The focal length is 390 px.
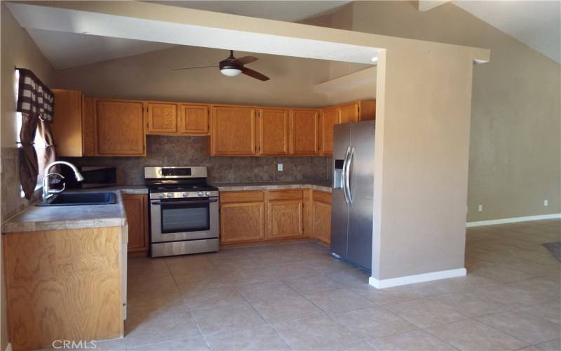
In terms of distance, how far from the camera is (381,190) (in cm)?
379

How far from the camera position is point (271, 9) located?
16.0ft

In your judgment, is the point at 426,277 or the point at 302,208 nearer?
the point at 426,277

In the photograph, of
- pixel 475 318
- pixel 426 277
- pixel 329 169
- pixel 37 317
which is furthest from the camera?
pixel 329 169

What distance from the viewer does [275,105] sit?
6.15 meters

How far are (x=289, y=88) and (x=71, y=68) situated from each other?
3.08 metres

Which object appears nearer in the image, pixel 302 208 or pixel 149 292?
pixel 149 292

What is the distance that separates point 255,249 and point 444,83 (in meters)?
3.10

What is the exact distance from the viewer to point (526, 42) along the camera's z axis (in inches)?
280

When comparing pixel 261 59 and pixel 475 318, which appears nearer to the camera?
pixel 475 318

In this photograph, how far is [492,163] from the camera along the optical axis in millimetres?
7066

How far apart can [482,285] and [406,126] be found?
1.78 m

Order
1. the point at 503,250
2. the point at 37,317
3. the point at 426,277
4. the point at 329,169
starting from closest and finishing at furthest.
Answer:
the point at 37,317 → the point at 426,277 → the point at 503,250 → the point at 329,169

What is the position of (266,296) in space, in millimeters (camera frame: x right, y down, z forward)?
(-126, 1111, 3592)

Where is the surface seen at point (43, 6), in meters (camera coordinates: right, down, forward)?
(-1.57, -1.12, 2.59)

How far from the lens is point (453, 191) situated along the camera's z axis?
4148 millimetres

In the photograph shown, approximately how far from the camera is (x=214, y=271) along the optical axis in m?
4.33

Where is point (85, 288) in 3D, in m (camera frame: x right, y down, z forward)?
(-1.33, 0.77, 2.67)

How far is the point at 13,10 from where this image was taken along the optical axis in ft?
8.64

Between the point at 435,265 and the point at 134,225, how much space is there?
3534 millimetres

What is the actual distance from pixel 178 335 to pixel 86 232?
0.98 metres

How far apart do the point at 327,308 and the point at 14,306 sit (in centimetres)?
228

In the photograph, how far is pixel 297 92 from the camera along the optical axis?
6305mm
